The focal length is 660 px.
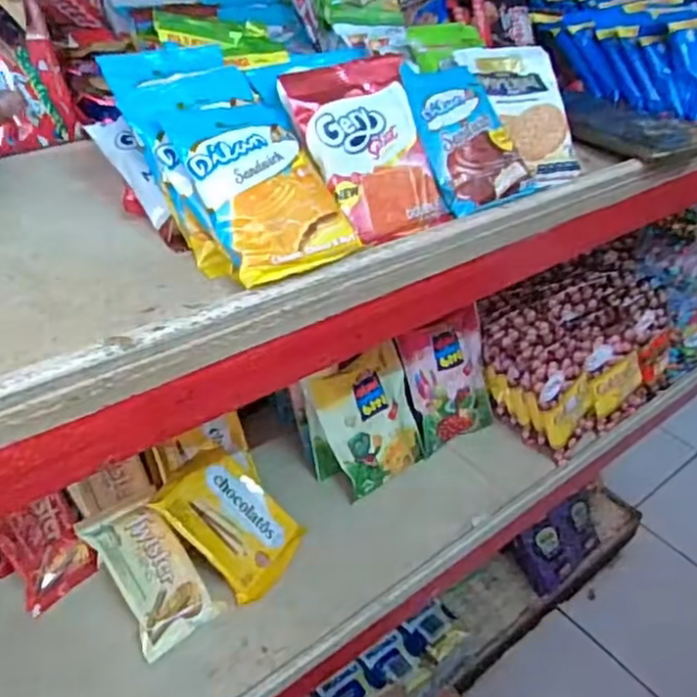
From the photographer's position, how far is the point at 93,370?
0.27m

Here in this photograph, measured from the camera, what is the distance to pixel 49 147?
42.8 cm

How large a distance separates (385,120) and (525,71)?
15.6cm

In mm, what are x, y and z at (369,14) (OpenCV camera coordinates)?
(17, -264, 525)

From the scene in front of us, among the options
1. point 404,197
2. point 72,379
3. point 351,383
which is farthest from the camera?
point 351,383

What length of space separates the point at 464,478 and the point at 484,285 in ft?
1.28

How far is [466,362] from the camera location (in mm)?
774

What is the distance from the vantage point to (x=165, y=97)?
0.34m

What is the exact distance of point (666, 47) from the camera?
1.773 feet

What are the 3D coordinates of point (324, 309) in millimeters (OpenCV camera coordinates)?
(-12, -19, 335)

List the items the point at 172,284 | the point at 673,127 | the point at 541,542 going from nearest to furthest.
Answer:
the point at 172,284 → the point at 673,127 → the point at 541,542

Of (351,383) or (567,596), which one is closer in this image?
(351,383)

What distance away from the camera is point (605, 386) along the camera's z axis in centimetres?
80.0

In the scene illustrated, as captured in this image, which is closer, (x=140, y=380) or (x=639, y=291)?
(x=140, y=380)

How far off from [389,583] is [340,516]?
4.01 inches

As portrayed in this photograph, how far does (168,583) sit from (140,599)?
0.088ft

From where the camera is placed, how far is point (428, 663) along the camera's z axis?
0.94 metres

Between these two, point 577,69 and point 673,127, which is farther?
point 577,69

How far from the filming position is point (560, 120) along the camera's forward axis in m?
0.46

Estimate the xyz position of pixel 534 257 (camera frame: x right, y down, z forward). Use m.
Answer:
(0.128, -0.062, 0.456)

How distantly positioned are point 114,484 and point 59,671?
16.2 cm

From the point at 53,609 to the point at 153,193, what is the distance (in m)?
0.42

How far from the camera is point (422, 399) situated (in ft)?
2.48
